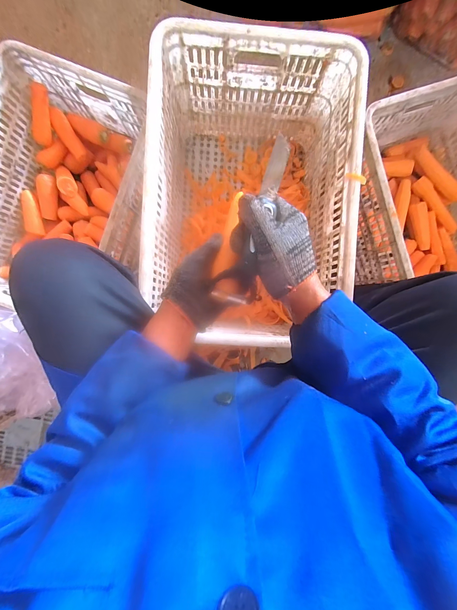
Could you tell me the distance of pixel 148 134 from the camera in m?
0.496

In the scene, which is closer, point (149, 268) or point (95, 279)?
point (95, 279)

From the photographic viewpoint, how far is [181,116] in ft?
2.295

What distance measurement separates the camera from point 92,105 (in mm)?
635

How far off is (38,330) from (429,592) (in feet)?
1.416

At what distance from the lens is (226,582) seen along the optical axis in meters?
0.134

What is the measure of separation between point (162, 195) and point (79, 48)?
0.676 metres

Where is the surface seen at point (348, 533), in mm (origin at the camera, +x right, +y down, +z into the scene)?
(69, 131, 148)

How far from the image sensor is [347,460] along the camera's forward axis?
18.8 centimetres

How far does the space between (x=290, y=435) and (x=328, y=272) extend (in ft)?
1.494

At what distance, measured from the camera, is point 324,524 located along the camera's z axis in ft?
0.511

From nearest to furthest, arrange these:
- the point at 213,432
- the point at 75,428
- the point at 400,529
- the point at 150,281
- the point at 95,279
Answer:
the point at 400,529 → the point at 213,432 → the point at 75,428 → the point at 95,279 → the point at 150,281

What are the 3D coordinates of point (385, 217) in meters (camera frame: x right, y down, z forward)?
(0.359, -0.199, 0.586)

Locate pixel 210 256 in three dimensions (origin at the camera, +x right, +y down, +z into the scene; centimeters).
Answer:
(-2.4, -6.4, 33.8)

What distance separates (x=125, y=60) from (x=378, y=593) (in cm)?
120.0

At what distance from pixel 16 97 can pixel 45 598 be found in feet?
2.864

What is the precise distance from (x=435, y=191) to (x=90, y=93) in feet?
3.161

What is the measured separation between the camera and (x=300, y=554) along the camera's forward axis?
5.73 inches

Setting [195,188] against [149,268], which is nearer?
[149,268]

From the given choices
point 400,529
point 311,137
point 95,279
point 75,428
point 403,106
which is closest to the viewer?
point 400,529

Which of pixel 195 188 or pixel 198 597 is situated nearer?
pixel 198 597

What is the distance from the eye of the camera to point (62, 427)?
0.290 m

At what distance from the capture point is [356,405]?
0.903 feet
